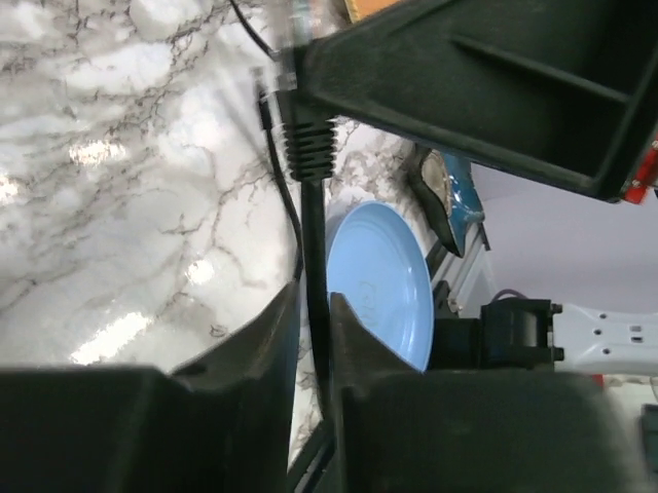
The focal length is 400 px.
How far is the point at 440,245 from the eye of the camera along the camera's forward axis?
0.574m

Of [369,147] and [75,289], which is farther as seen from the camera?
[369,147]

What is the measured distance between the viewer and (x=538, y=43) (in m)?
0.097

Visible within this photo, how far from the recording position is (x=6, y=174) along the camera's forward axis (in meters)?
0.183

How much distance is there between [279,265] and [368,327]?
0.415 ft

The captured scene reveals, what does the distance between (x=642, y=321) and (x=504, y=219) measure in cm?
34.4

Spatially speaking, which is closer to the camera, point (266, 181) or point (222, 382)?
point (222, 382)

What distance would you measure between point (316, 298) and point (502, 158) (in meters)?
0.065

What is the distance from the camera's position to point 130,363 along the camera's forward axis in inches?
8.55

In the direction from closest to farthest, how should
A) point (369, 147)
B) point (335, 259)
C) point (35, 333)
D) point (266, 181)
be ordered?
1. point (35, 333)
2. point (266, 181)
3. point (335, 259)
4. point (369, 147)

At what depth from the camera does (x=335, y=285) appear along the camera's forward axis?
36.3 cm

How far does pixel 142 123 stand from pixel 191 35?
0.270 ft

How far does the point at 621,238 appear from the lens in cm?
60.9

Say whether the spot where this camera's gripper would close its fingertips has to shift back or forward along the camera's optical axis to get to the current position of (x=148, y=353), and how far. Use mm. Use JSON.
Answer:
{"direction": "forward", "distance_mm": 77}

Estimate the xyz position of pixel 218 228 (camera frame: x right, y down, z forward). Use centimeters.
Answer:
(-7.7, -1.6, 27.4)

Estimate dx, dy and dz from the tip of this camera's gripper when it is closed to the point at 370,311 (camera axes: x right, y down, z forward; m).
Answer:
(0.045, 0.041, 0.252)

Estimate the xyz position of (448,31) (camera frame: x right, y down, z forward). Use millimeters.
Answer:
(26, -49, 90)

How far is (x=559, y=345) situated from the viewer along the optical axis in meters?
0.383

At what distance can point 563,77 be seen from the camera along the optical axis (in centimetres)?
9.5

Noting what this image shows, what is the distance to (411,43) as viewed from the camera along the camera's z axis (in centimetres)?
8.8

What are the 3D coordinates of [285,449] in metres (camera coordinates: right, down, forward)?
(-0.011, 0.049, 0.098)

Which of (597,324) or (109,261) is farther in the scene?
(597,324)

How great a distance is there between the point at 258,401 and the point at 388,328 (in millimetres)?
369

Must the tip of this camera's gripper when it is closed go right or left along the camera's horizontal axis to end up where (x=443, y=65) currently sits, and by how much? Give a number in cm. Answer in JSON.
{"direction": "right", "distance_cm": 3.2}

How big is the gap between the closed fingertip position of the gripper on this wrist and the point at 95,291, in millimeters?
130

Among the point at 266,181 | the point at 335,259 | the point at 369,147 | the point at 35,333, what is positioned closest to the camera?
the point at 35,333

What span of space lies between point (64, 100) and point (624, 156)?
243mm
